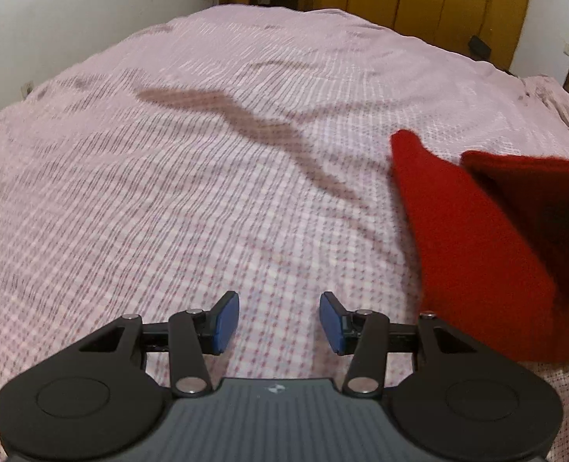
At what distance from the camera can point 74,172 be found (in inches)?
8.62

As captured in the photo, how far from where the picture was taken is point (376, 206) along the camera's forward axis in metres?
0.241

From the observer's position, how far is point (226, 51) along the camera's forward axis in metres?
0.464

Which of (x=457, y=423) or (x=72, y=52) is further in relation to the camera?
(x=72, y=52)

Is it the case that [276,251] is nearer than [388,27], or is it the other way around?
[276,251]

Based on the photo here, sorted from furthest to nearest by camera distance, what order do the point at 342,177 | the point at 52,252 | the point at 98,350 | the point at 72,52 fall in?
1. the point at 72,52
2. the point at 342,177
3. the point at 52,252
4. the point at 98,350

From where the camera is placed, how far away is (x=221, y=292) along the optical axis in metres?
0.172

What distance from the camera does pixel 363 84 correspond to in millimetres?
416

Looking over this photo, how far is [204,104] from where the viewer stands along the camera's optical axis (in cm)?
29.1

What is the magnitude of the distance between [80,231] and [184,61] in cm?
36.4

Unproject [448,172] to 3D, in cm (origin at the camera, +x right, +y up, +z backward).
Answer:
(16.1, 5.7, -25.0)

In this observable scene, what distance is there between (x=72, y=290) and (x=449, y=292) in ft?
0.800

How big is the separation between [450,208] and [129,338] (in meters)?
0.230

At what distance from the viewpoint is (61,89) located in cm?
33.0

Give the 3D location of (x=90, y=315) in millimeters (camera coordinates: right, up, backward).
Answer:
(-122, -54, -149)

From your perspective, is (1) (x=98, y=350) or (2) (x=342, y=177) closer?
(1) (x=98, y=350)

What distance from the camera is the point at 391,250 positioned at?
0.676 ft

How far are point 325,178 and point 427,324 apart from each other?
0.569 ft

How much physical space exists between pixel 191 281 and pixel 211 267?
0.054 ft

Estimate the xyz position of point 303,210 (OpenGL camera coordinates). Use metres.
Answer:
(0.015, 0.016, -0.227)

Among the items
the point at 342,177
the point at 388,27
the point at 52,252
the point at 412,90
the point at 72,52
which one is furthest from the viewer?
the point at 388,27

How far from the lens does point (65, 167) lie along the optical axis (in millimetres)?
220

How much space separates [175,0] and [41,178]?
8.724ft
